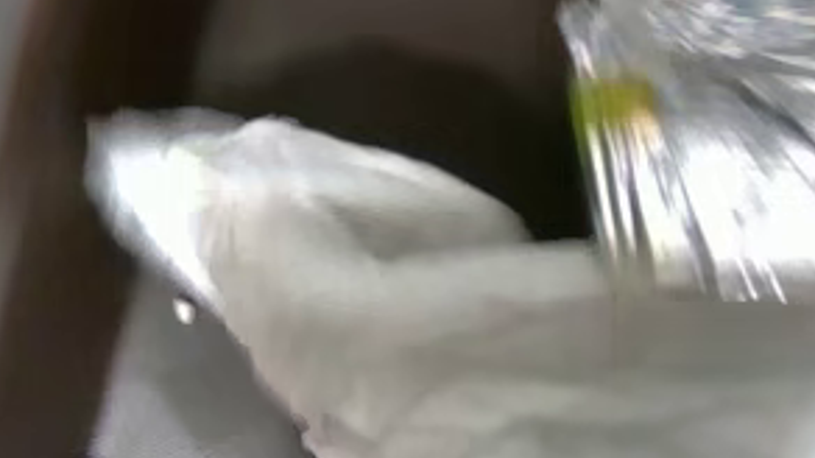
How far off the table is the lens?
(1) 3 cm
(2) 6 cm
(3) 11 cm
(3)
